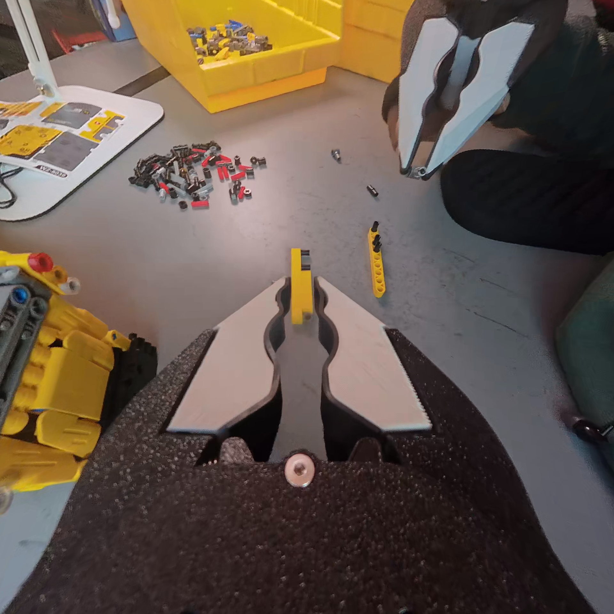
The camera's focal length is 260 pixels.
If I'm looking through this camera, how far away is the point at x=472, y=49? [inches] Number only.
7.3
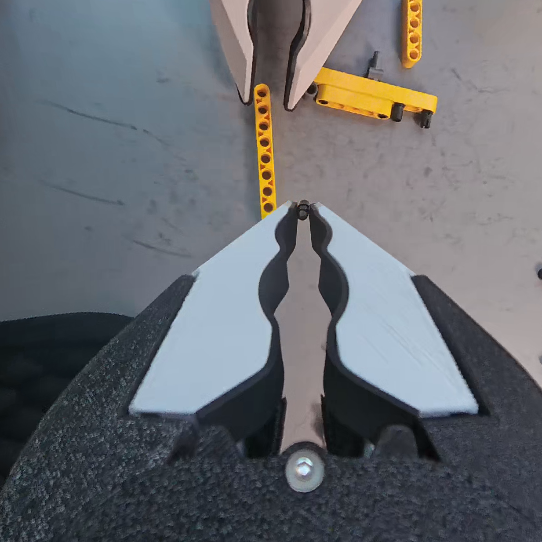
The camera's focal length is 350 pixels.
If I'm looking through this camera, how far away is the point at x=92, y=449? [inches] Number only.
2.5
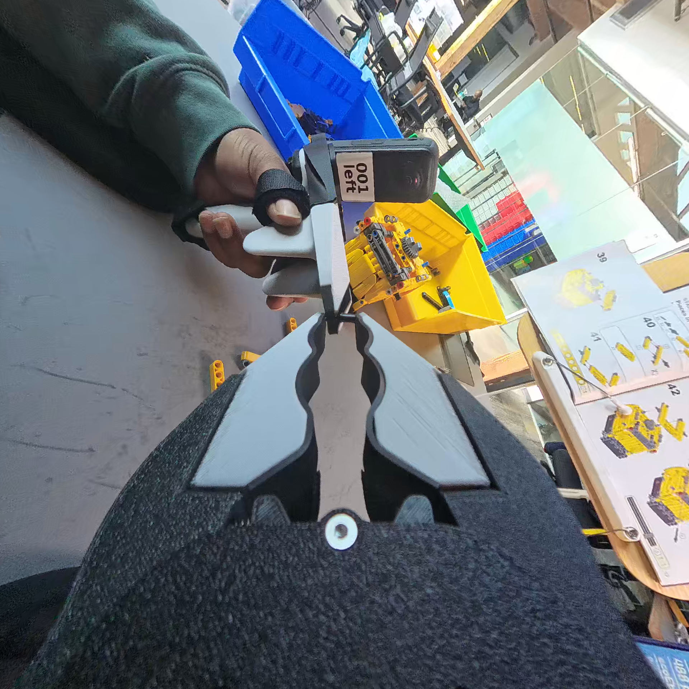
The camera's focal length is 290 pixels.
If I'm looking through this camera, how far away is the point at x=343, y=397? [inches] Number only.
12.5
